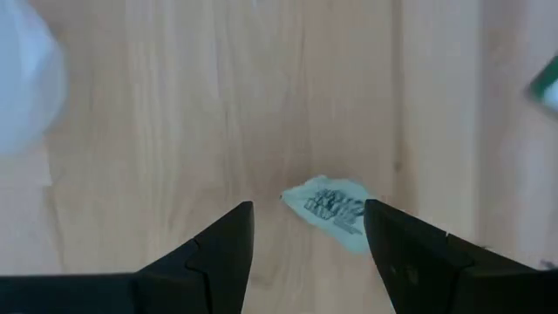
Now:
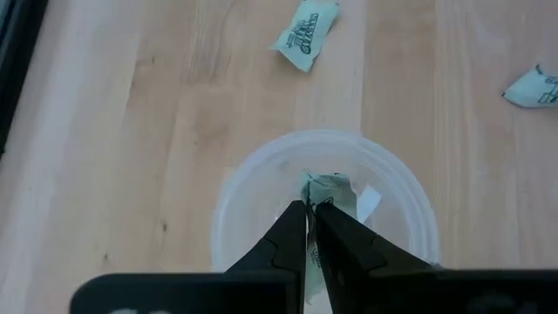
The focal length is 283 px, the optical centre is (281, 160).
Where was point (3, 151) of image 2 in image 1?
out of view
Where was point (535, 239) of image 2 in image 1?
[222, 44]
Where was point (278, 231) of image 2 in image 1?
on the gripper
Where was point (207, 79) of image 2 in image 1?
out of view
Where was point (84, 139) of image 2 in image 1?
out of view
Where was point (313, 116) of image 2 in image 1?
out of view
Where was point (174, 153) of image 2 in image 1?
out of view
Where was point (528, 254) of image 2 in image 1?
[215, 62]
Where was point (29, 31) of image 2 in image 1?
out of view
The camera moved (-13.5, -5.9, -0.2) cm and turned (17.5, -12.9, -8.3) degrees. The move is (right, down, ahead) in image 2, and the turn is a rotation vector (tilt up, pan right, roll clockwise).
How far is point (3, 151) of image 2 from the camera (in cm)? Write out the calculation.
Match in image 1: out of view, so can't triangulate
Depth ≈ 24.1 cm
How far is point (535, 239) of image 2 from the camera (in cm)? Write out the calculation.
Match in image 1: (222, 44)
Lens distortion: small
Without the rotation = (222, 44) rotated by (-17.5, 12.9, 8.3) degrees = (299, 135)
Parallax in x = 299 - 535 = -236 px
Pixels from centre = 299 - 281 = 18 px
Depth = (focal length × move right - pixels from centre × move ahead) / parallax = (283 × (-13.5) - 18 × (-0.2)) / (-236) = (-3820.5 - (-3.6)) / (-236) = -3816.9 / (-236) = 16.2 cm
